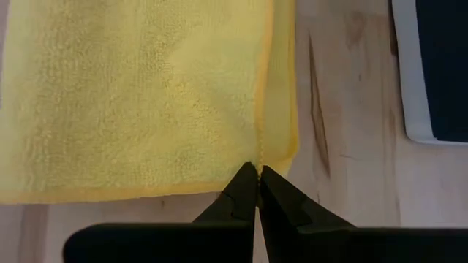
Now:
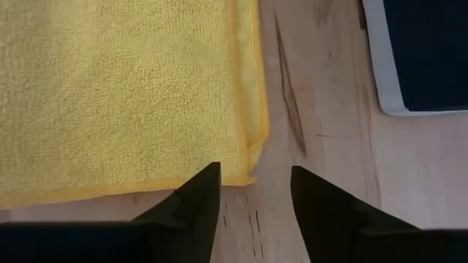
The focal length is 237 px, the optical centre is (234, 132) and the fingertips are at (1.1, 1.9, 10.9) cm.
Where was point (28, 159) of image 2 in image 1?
[73, 157]
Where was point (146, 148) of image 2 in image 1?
[181, 150]
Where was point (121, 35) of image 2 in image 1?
[165, 47]
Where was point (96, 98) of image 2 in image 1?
[138, 102]
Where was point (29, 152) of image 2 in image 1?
[75, 150]
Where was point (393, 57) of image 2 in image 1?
[423, 85]
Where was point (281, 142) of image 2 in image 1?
[307, 161]
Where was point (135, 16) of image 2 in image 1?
[178, 28]
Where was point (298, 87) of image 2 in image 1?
[326, 106]
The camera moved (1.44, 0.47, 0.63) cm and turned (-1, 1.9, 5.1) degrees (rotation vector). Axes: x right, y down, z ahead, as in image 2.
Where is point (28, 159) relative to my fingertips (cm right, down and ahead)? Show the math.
Match in image 1: (73, 157)
Lens distortion: small
Without the rotation = (73, 157) rotated by (1, -1.9, -5.1) degrees = (64, 168)
Disparity in x = 64 - 28 = 36 px
Pixels from centre = 64 - 234 = -170 px
Depth = (focal length * move right - pixels from centre * move ahead) / disparity = (237 * 1.44 - (-170) * 0.63) / 36 = (341.28 - (-107.1)) / 36 = 448.38 / 36 = 12.5 cm
Right of the camera: about -11.0 cm
Down from the camera: about 1.5 cm
From the fingertips = (right, down, depth) - fingertips = (-11.0, 1.5, 12.5) - (1.1, 1.9, 10.9) = (-12.1, -0.4, 1.6) cm
If I closed now, would that point be between the fingertips? no
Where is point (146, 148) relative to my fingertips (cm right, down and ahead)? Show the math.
Match in image 1: (181, 150)
Lens distortion: small
Without the rotation = (181, 150) rotated by (1, -1.9, -5.1) degrees = (174, 151)
Disparity in x = 174 - 146 = 28 px
Pixels from centre = 174 - 234 = -60 px
Depth = (focal length * move right - pixels from centre * move ahead) / disparity = (237 * 1.44 - (-60) * 0.63) / 28 = (341.28 - (-37.8)) / 28 = 379.08 / 28 = 13.5 cm
Right of the camera = (x - centre x) * depth / focal length = (146 - 234) * 13.5 / 237 = -5.0 cm
Down from the camera = (y - centre y) * depth / focal length = (148 - 132) * 13.5 / 237 = 0.9 cm
From the fingertips = (right, down, depth) - fingertips = (-5.0, 0.9, 13.5) - (1.1, 1.9, 10.9) = (-6.1, -1.0, 2.6) cm
If I closed now, would that point be between the fingertips? no
